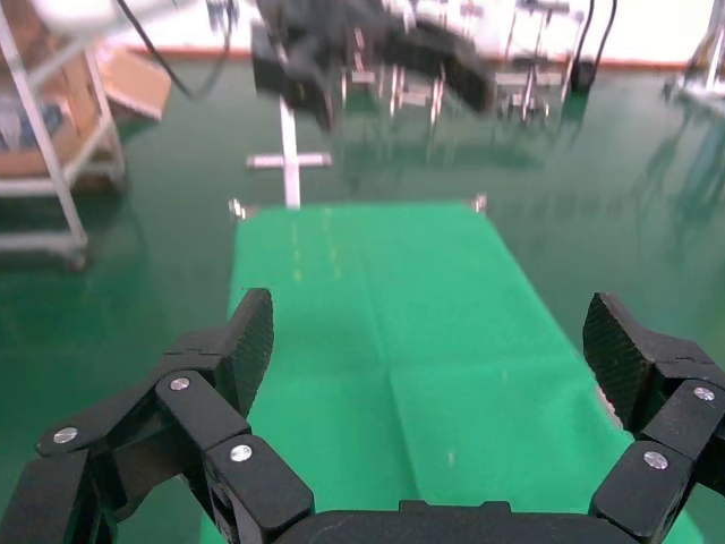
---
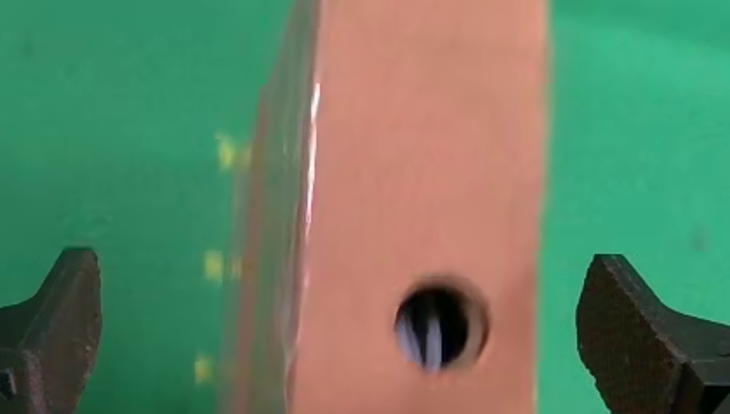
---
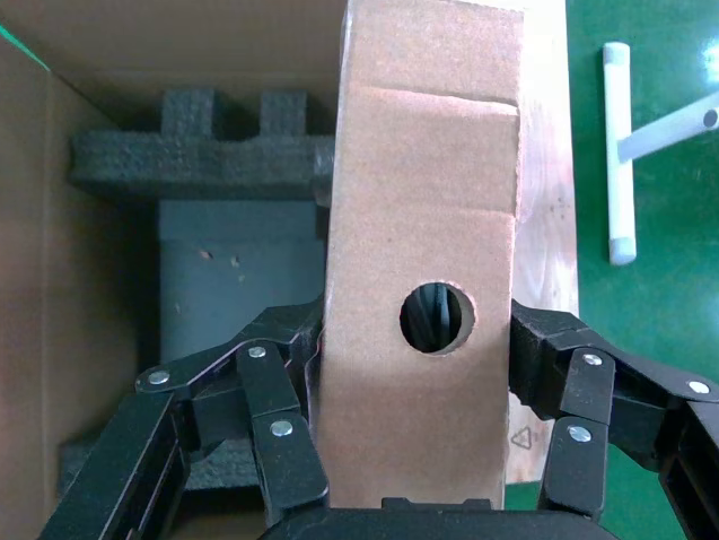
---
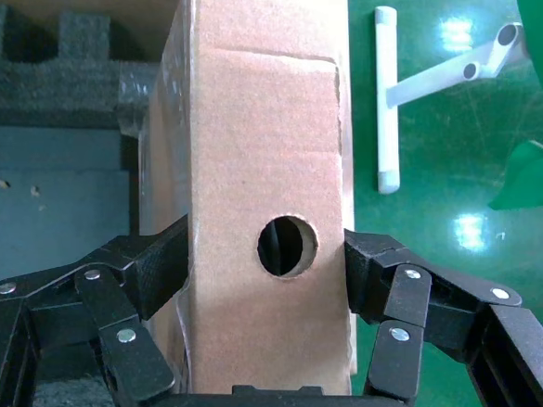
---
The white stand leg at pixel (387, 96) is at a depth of 1.14 m.
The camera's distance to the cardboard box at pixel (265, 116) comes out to 0.12 m.
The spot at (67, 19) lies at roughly 0.31 m from the camera.
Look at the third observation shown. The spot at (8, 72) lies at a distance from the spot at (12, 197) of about 0.08 m.
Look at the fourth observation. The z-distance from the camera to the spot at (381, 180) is 1.19 m.
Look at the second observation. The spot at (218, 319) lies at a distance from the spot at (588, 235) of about 0.20 m.
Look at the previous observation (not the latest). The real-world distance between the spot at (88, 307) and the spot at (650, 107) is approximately 1.29 m.
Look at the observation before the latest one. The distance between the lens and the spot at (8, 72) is 0.35 m.
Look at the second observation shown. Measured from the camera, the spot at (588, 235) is 0.41 m away.
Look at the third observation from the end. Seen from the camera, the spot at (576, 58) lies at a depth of 0.43 m.
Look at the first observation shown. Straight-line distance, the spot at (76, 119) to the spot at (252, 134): 0.93 m.
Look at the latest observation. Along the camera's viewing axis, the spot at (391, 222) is 1.24 m out.
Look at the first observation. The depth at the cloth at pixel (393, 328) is 0.83 m.
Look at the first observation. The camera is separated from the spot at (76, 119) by 1.89 m.
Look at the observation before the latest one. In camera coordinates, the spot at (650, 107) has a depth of 1.18 m.
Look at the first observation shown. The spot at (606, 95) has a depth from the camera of 3.41 m.
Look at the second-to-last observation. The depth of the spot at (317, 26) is 0.36 m.
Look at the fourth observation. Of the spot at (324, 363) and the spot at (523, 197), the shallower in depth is the spot at (324, 363).
